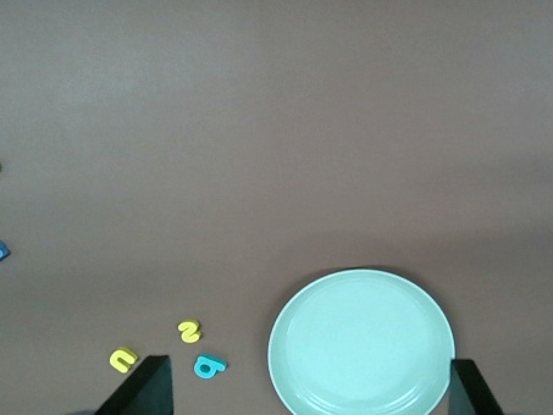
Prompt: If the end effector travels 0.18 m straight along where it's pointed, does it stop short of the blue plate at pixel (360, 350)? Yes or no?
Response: Yes

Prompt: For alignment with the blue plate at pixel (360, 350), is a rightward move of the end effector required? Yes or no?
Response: Yes

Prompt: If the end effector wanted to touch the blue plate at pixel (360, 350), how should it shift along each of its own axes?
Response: 0.030 m to the right, 0.149 m down, 0.340 m forward

